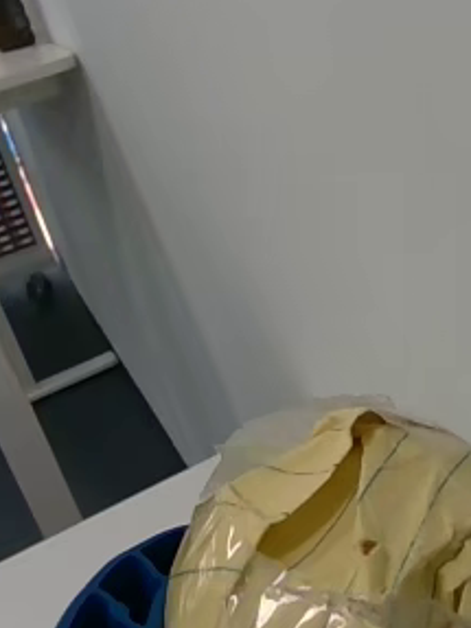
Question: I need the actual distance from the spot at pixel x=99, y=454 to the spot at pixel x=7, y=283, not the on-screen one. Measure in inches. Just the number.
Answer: 54.0

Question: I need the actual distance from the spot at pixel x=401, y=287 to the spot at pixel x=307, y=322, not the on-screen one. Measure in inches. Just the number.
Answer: 9.0

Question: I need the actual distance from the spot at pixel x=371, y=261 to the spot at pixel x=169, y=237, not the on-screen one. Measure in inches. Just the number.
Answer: 25.6

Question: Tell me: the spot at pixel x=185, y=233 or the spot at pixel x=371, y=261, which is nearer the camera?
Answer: spot at pixel x=371, y=261

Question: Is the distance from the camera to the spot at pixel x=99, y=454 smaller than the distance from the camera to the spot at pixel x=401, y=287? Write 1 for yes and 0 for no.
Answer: 0

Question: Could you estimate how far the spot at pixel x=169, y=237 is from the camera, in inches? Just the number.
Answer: 47.4

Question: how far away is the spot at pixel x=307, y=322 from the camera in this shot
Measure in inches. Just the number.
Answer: 30.6

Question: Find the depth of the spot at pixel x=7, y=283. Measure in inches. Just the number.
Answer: 139.7

